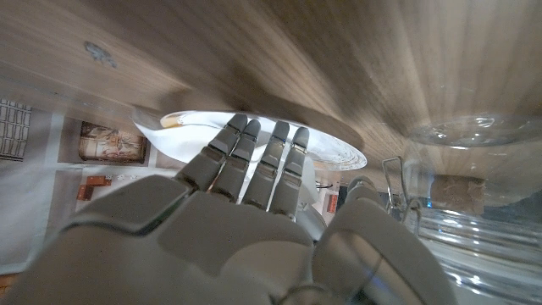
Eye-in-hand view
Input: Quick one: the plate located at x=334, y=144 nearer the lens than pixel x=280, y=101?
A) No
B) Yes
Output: A)
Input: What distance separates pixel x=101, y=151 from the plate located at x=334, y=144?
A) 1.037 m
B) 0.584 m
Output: B)
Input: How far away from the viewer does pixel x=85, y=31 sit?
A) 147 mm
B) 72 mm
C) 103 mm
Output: C)
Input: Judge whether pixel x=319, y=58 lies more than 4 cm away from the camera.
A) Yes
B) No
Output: A)
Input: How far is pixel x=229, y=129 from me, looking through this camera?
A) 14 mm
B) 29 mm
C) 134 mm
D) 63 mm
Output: C)
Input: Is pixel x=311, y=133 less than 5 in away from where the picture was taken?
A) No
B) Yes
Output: A)
